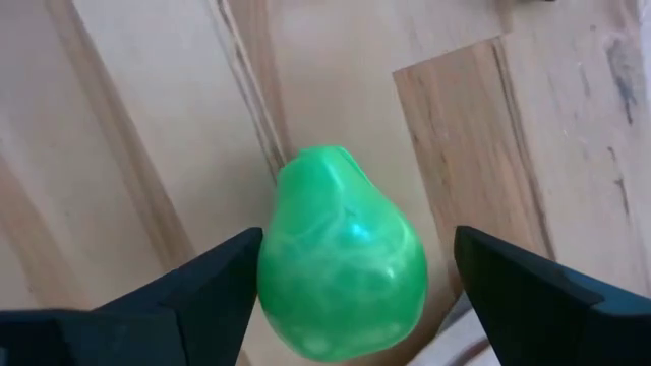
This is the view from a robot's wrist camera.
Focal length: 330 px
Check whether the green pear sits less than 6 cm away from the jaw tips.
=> yes
